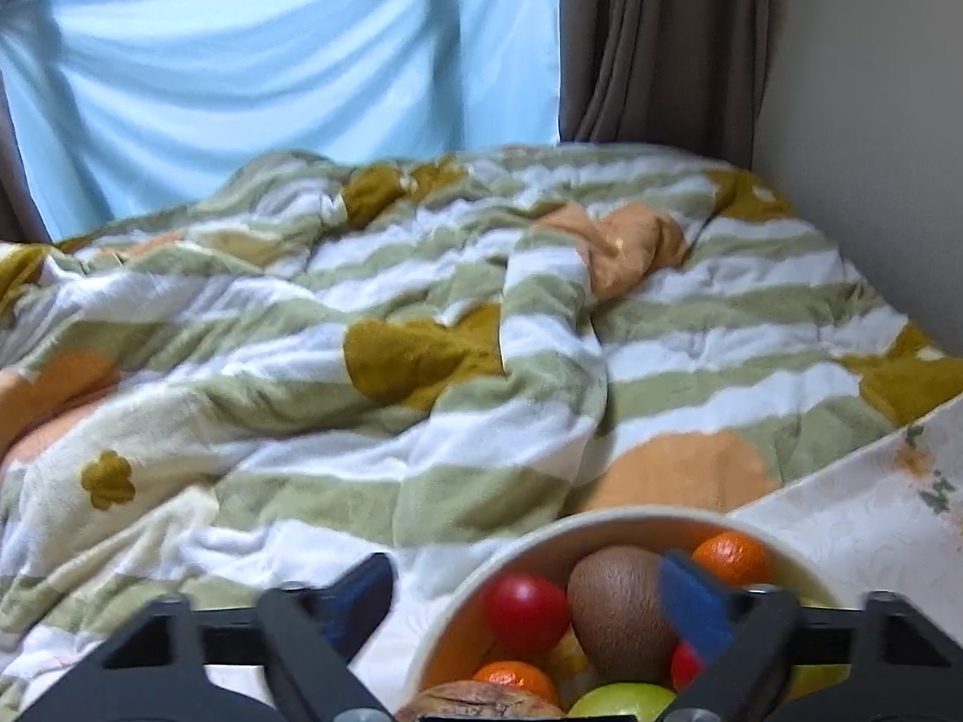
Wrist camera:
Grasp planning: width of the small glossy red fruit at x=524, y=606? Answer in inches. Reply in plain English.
The span of the small glossy red fruit at x=524, y=606 from edge to edge is 1.3 in.
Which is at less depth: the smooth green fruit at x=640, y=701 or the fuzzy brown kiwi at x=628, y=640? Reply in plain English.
Between the smooth green fruit at x=640, y=701 and the fuzzy brown kiwi at x=628, y=640, the one more in the foreground is the smooth green fruit.
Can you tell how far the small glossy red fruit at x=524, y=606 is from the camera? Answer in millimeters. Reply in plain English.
The small glossy red fruit at x=524, y=606 is at a depth of 207 mm.
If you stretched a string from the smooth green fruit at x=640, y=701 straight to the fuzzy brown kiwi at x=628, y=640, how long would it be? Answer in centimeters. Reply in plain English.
Going straight from the smooth green fruit at x=640, y=701 to the fuzzy brown kiwi at x=628, y=640 covers 2.9 cm.
